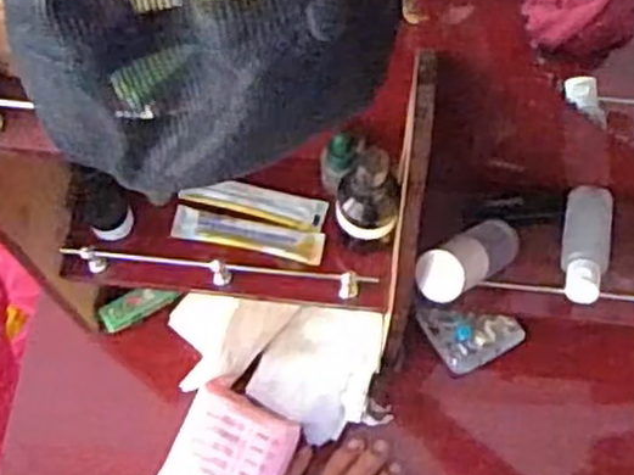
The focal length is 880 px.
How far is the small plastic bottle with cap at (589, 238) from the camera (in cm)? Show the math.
Opposite edges: (590, 185), (580, 305)
Physical size ≈ 9.0 cm
Size in pixels = √((590 - 580)² + (305 - 185)²) = 120 px
Distance from the camera = focal length × physical size / size in pixels = 880 × 9.0 / 120 = 66.0 cm
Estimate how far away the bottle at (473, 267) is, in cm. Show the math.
Opposite edges: (417, 290), (514, 230)
Physical size ≈ 8.4 cm
Size in pixels = √((514 - 417)² + (290 - 230)²) = 114 px
Distance from the camera = focal length × physical size / size in pixels = 880 × 8.4 / 114 = 64.8 cm
